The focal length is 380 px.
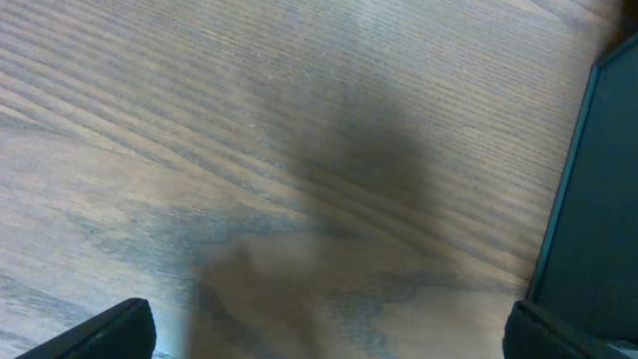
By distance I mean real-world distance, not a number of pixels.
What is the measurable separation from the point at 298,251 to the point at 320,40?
121 millimetres

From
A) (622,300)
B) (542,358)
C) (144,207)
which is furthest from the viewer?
(144,207)

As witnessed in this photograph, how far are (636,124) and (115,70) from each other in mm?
253

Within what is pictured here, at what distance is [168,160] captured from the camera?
0.612 feet

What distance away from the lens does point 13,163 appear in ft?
0.582

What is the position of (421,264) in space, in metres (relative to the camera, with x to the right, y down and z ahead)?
(0.050, 0.042, 0.186)

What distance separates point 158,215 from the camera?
17.7 centimetres

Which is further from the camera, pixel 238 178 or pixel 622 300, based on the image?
pixel 238 178

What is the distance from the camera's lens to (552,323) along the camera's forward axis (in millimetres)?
78

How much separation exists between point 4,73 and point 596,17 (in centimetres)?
35.6

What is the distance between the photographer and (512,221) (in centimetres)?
19.9

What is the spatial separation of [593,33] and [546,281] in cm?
17.9

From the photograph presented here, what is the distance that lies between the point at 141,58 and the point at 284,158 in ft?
0.304

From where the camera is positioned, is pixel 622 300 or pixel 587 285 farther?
pixel 587 285

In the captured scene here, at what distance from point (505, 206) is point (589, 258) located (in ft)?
0.166

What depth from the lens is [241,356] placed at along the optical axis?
16.3 centimetres

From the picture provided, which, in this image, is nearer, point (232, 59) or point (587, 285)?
point (587, 285)

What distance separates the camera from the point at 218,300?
16.9 cm

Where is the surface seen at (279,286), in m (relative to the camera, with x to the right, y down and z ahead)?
(-0.018, 0.049, 0.174)

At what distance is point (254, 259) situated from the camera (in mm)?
177

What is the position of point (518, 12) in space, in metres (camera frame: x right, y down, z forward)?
(0.131, -0.110, 0.249)

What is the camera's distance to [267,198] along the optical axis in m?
0.187

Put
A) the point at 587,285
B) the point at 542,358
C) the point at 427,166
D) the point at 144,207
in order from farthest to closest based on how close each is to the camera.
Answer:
the point at 427,166
the point at 144,207
the point at 587,285
the point at 542,358
